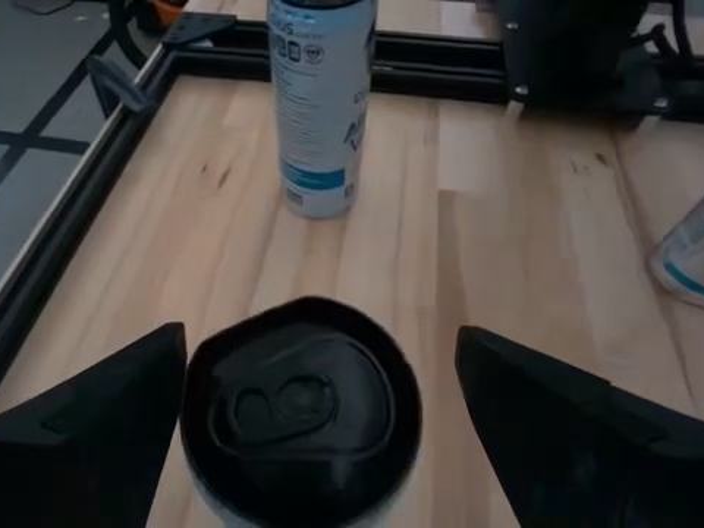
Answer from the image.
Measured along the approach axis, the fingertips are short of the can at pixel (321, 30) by 158 mm.
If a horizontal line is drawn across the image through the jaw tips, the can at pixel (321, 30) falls above it.
